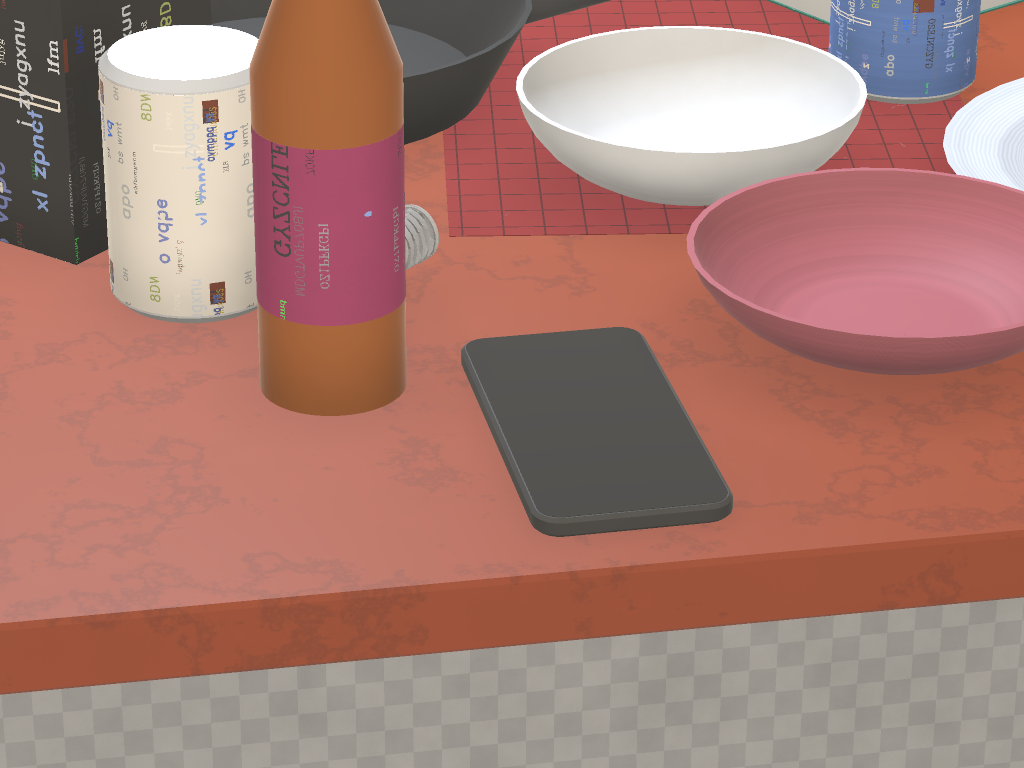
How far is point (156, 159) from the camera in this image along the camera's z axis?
1345mm

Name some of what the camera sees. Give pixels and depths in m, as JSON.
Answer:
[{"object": "can", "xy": [180, 172], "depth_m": 1.346}]

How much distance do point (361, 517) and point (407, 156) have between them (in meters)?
0.36

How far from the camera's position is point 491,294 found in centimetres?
140.9

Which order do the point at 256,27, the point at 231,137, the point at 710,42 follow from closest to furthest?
the point at 231,137, the point at 710,42, the point at 256,27

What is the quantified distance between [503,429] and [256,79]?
0.17 m

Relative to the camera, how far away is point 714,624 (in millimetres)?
1212

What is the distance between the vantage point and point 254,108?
1265 millimetres

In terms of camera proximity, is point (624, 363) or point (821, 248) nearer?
point (624, 363)

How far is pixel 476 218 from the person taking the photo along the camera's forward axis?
4.860ft

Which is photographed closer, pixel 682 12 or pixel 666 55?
pixel 666 55

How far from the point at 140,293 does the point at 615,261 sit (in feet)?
0.70

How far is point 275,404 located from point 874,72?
1.416ft

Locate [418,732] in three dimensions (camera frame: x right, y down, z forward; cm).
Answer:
(-6.8, 25.4, 237.2)

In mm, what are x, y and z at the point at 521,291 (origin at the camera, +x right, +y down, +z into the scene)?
(4, -40, 1411)

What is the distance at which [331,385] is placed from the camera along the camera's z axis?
129.8cm

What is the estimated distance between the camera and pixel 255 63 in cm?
125.9

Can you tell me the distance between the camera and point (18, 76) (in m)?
1.41
